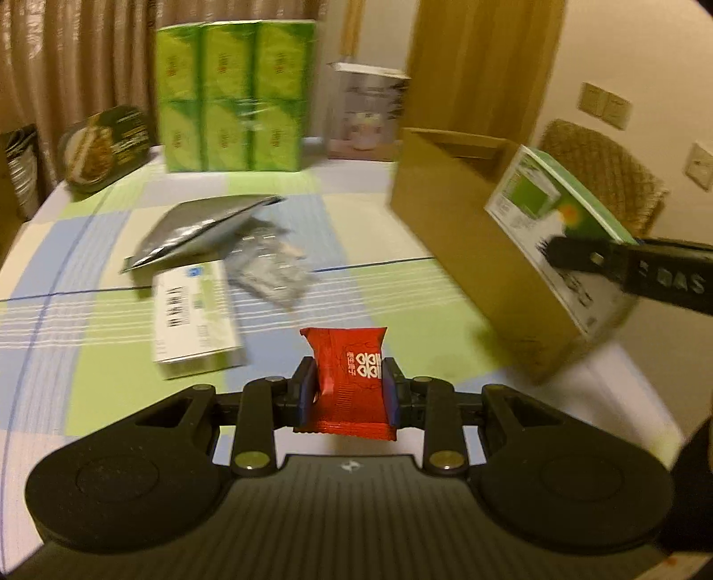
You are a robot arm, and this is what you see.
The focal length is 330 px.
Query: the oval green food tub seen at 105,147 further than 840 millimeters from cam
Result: No
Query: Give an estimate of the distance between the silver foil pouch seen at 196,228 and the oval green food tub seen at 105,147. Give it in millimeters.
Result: Approximately 330 millimeters
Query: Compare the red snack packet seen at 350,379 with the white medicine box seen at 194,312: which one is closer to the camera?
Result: The red snack packet
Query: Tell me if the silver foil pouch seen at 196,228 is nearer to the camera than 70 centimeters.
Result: Yes
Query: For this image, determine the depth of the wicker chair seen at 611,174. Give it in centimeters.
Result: Approximately 61.9 centimeters
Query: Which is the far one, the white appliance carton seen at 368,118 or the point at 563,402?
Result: The white appliance carton seen at 368,118
